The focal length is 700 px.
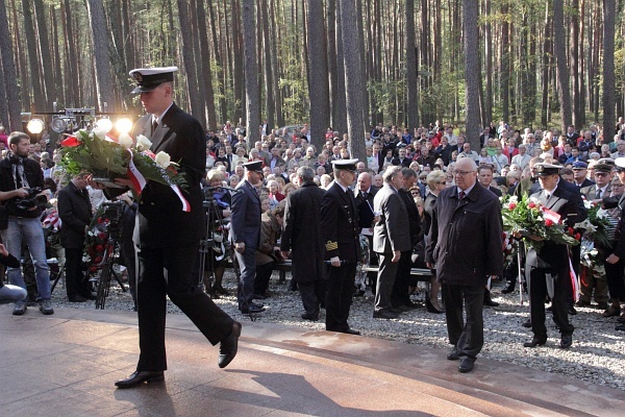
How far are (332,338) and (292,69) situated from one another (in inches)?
1951

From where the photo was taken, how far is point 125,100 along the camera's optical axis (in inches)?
1106

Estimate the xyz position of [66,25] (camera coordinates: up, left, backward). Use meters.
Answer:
(12.93, 17.42, -49.81)

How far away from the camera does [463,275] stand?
674cm

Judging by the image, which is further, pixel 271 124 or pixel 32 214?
pixel 271 124

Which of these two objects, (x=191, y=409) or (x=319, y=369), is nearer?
(x=191, y=409)

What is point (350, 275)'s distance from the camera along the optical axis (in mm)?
8586

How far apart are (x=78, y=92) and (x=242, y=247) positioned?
44652mm

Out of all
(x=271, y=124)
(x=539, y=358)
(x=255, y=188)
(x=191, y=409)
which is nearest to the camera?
(x=191, y=409)

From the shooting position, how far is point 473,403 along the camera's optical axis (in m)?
4.42

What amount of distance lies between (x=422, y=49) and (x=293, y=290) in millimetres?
38111

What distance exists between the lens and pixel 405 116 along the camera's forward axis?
176 feet

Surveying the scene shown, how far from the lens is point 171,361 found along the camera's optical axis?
17.3 ft

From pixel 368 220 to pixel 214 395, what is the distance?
7.14 m

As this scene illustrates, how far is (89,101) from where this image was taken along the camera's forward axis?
73.0m

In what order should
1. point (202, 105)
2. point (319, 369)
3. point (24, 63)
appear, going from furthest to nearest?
point (24, 63) → point (202, 105) → point (319, 369)

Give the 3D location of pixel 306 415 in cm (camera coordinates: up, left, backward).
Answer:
(-122, 3, -416)

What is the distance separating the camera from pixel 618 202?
9273 mm

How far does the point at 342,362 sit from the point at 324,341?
2.01m

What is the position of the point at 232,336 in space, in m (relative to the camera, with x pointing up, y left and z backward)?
(-0.90, 0.56, -4.95)

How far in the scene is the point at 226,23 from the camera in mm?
45844

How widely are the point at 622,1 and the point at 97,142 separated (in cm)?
4523

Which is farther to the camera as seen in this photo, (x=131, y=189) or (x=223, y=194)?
(x=223, y=194)
